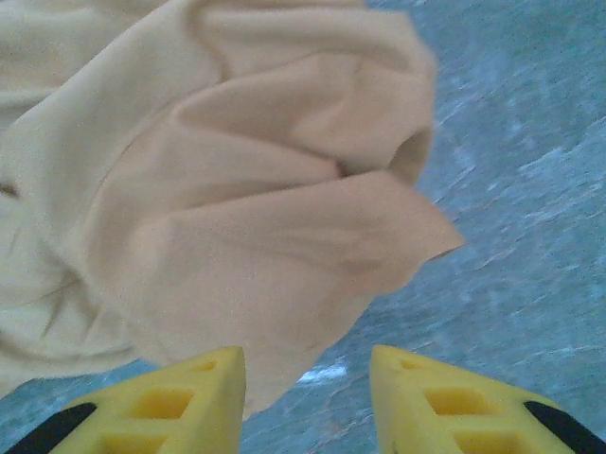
Is it the spot at x=210, y=166 or the spot at x=578, y=196 that's farther from the camera?
Options: the spot at x=578, y=196 | the spot at x=210, y=166

the spot at x=578, y=196

Work out whether the spot at x=338, y=42 or the spot at x=569, y=281 is the more distant one.
Options: the spot at x=338, y=42 | the spot at x=569, y=281

the spot at x=569, y=281

Given the spot at x=408, y=343 and the spot at x=63, y=101, return the one closer to the camera.
Options: the spot at x=408, y=343 | the spot at x=63, y=101

the spot at x=63, y=101

Say the depth of the spot at x=247, y=114.
Options: 11.7 centimetres | 99.8 centimetres | 23.9 centimetres | 48.8 centimetres

11.7 centimetres

How far are the spot at x=210, y=166 and the spot at x=247, y=114 from each other?
Options: 2.1 centimetres | 7.6 centimetres | 14.6 centimetres | 3.9 centimetres

2.1 centimetres

How far from the spot at x=578, y=196 is the spot at x=408, y=343?
Options: 18.0 centimetres | 10.1 centimetres

10.1 centimetres

Between the spot at x=63, y=101 and the spot at x=338, y=42, how far is it?
Options: 46.9 centimetres | 8.6 centimetres | 15.2 centimetres | 26.7 centimetres

8.6 centimetres

